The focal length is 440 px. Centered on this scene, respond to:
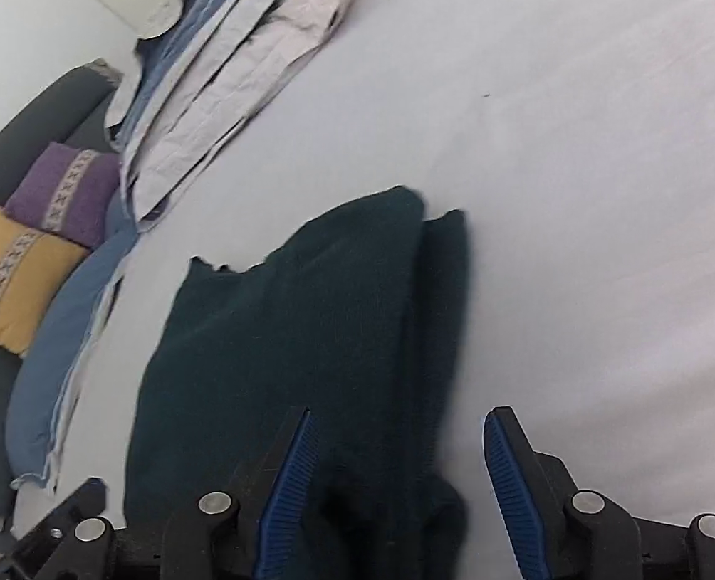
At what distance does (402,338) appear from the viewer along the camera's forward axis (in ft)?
0.53

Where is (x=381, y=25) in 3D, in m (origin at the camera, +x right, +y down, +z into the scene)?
(0.027, -0.387, 0.564)

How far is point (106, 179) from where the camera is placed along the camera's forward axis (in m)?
1.27

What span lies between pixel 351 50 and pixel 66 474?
80.9 cm

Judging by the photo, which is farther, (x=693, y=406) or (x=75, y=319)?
(x=75, y=319)

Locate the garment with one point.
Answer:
(296, 387)

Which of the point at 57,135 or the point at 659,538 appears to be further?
the point at 57,135

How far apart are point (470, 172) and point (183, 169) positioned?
76.6cm

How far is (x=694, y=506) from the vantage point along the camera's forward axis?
83 millimetres

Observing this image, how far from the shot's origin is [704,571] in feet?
0.15

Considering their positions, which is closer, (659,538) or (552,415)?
(659,538)

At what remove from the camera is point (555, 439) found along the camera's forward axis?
127 mm

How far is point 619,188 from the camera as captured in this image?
0.526ft

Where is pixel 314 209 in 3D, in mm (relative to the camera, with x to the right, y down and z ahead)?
(-36, -66, 357)

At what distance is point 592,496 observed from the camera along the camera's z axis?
0.239 feet

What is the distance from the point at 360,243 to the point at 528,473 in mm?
137

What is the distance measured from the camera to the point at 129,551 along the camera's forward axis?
0.210 feet

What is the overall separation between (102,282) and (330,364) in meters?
0.97
